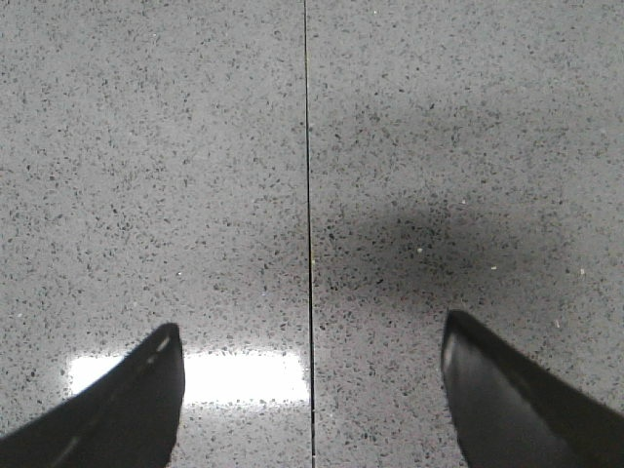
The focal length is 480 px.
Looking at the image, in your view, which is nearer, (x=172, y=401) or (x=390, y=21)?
(x=172, y=401)

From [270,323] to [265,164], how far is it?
99mm

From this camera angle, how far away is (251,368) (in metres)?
0.29

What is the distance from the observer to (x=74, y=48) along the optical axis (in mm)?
312

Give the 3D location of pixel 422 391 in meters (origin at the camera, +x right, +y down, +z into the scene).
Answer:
(0.067, 0.100, 0.286)

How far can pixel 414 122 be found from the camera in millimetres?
305

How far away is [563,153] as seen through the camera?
0.989 feet

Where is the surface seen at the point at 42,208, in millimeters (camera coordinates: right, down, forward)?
(-165, -9, 300)

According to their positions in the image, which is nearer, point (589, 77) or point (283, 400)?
point (283, 400)

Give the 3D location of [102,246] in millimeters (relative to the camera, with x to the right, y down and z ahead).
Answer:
(-127, 14, 297)

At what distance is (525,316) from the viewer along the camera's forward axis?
0.953 feet

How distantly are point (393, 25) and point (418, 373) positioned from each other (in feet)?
0.72

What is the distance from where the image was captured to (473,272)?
29.4cm

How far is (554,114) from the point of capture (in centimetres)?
30.5

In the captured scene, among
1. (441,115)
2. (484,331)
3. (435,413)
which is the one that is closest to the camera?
(484,331)

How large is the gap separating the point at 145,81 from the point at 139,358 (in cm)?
25.5

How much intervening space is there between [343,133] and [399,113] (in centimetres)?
3.7

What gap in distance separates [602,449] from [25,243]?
317 millimetres

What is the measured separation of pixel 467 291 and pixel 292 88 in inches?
6.58

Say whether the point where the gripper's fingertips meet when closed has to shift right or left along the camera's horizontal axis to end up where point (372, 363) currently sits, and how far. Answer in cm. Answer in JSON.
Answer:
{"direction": "right", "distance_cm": 3.5}

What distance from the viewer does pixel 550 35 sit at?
31.1 centimetres

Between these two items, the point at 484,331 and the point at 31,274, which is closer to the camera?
the point at 484,331

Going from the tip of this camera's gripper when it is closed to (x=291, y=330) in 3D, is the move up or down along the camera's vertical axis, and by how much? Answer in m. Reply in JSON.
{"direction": "down", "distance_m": 0.033}

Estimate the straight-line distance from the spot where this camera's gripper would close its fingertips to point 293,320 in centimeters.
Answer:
17.7

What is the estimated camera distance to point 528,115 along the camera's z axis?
0.999 feet

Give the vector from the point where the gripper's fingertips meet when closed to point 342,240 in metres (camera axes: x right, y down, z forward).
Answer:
(0.018, -0.021, 0.180)

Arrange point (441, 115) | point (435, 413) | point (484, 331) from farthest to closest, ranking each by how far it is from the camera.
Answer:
point (441, 115), point (435, 413), point (484, 331)
